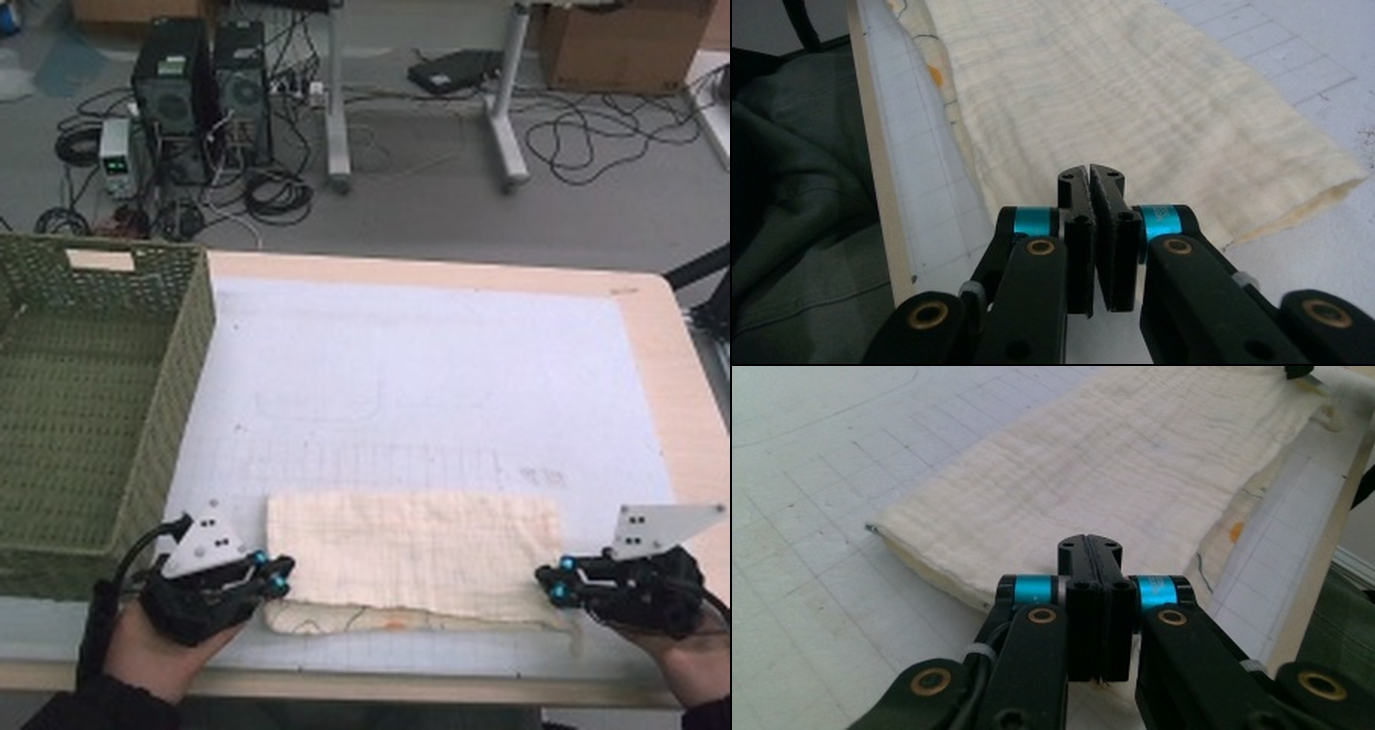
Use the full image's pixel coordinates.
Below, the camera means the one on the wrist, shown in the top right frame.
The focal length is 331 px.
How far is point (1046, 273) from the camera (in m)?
0.062
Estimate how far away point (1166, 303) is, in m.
0.063
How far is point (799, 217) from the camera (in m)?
0.268
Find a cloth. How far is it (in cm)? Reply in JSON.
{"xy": [1126, 91], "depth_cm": 18.0}
